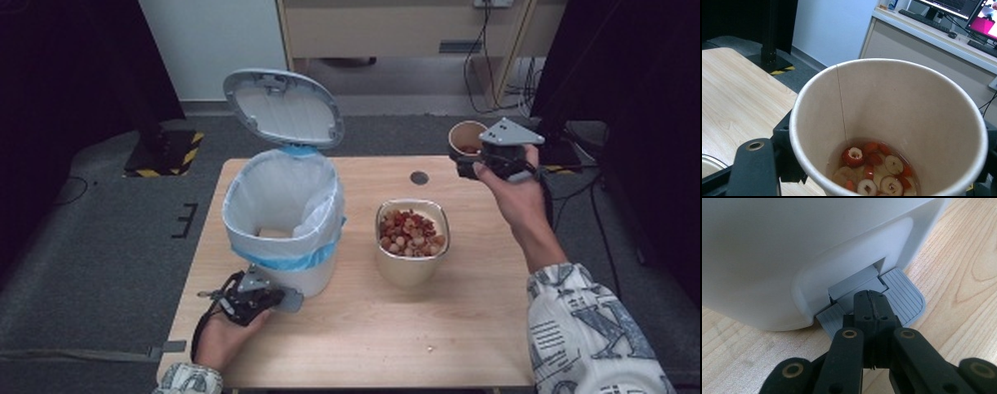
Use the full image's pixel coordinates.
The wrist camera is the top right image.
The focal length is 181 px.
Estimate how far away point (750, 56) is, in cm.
162.0
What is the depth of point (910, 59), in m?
1.363
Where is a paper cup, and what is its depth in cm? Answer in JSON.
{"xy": [889, 124], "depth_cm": 12.7}
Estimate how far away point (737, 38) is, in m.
1.755
